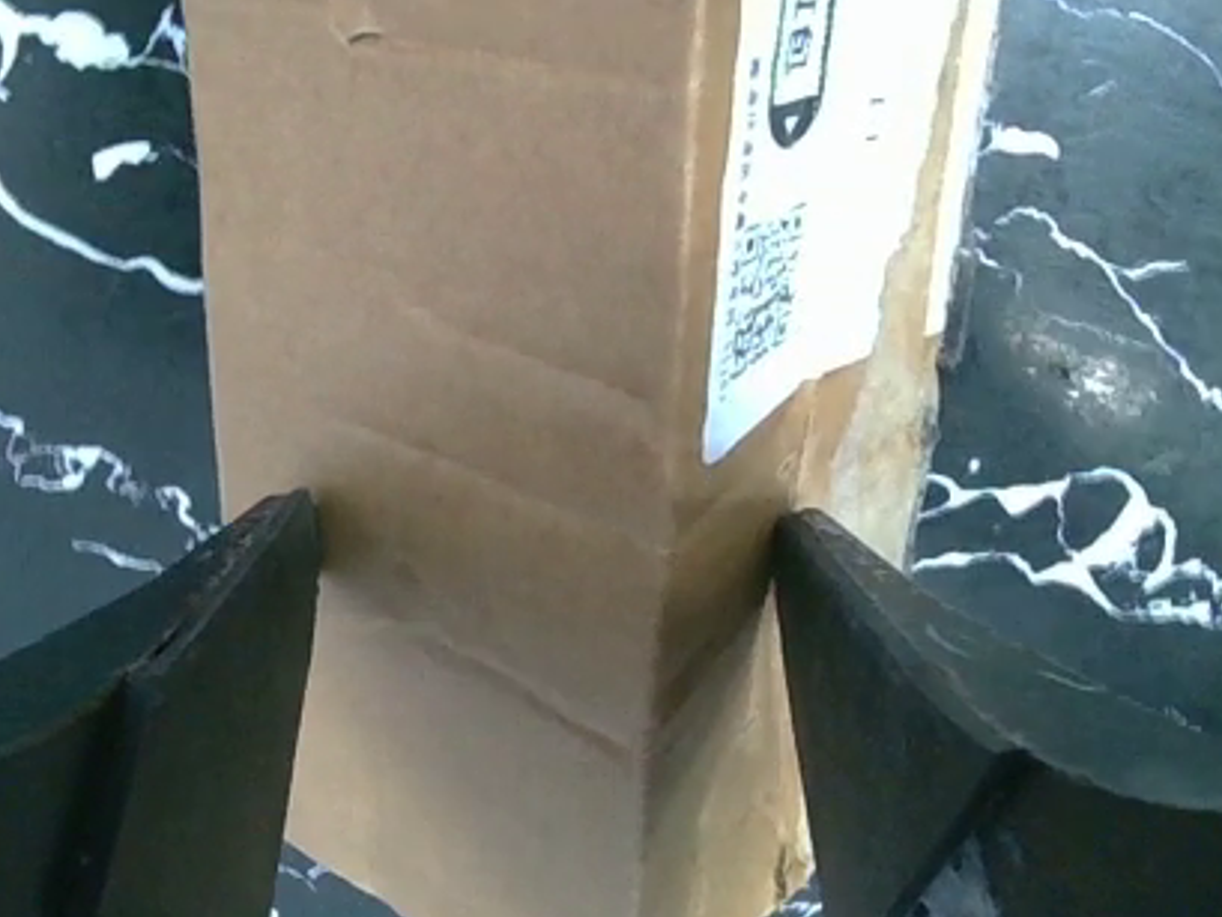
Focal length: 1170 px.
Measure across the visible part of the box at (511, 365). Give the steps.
Physical span ≈ 9.9 cm
Edges: (213, 365), (933, 365)
Span in pixels = 933 - 213 = 720 px
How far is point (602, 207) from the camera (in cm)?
10.5
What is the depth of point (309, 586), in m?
0.140
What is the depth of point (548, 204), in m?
0.108
